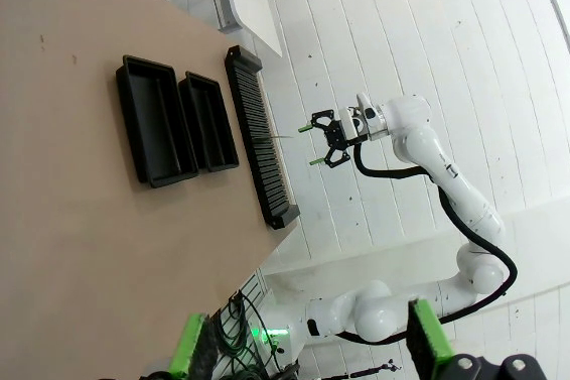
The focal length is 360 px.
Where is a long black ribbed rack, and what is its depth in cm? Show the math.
Location: (243, 65)
Opposite edges: (238, 47), (284, 226)
Apparent size = sqrt((284 - 238)^2 + (226 - 47)^2) = 185 px
Actual size ≈ 47.5 cm
Distance from the camera = focal length * actual size / apparent size = 360 * 47.5 / 185 = 92.4 cm
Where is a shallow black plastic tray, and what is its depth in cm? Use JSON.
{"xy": [148, 94], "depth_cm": 50.7}
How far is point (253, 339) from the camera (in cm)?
94.3
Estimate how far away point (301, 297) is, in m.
2.164
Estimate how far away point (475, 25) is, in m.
1.836
